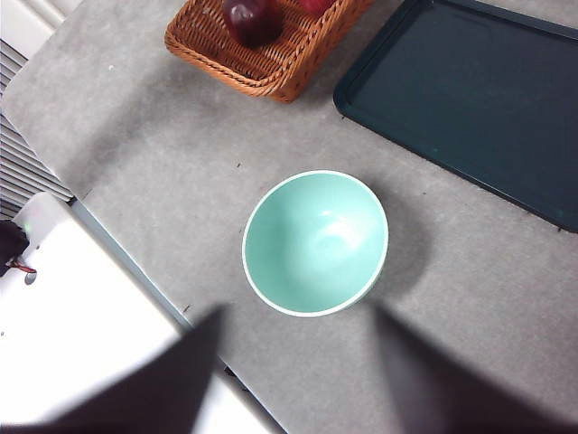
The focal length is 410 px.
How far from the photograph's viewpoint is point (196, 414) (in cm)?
9.4

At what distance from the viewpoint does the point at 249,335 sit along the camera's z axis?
0.367m

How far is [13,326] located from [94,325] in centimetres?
12.1

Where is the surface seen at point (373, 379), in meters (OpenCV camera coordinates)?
(0.060, 0.126, 0.315)

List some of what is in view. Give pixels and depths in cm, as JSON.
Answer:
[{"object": "bowl", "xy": [315, 242], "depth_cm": 36.4}, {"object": "plum", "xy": [254, 20], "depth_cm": 44.3}]

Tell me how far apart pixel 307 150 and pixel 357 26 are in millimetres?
155

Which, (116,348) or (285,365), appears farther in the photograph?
(116,348)

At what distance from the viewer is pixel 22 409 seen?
1.391 ft

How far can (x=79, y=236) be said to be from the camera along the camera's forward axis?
0.486 metres

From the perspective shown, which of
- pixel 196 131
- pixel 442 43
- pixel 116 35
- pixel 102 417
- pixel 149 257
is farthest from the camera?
pixel 116 35

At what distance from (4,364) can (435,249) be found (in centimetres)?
47.9

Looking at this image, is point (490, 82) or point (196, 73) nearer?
point (490, 82)

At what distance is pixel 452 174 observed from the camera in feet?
1.153

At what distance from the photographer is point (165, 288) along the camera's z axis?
0.416 metres

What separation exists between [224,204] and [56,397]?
25.8 centimetres

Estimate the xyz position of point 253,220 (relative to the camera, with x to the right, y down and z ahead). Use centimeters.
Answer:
(-3.5, 0.3, 33.0)

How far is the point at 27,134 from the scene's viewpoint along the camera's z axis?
0.603 meters

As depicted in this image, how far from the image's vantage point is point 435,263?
1.086ft
